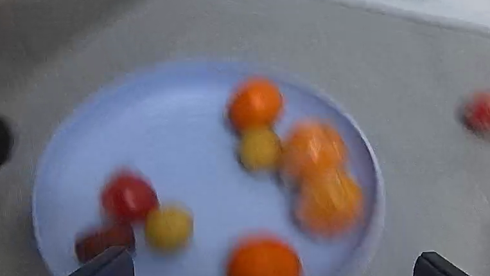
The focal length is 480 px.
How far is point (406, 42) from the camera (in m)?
0.401
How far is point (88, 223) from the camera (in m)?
0.257
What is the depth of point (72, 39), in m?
0.360
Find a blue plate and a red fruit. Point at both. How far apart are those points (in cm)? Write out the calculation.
Blue plate: at (162, 125), depth ≈ 31.0 cm
Red fruit: at (126, 198), depth ≈ 25.0 cm
Gap across the image ≈ 4.2 cm
Depth gap = 31.0 − 25.0 = 6.0 cm
Total distance = √(gap across the image² + depth gap²) = √(4.2² + 6.0²) = 7.3 cm
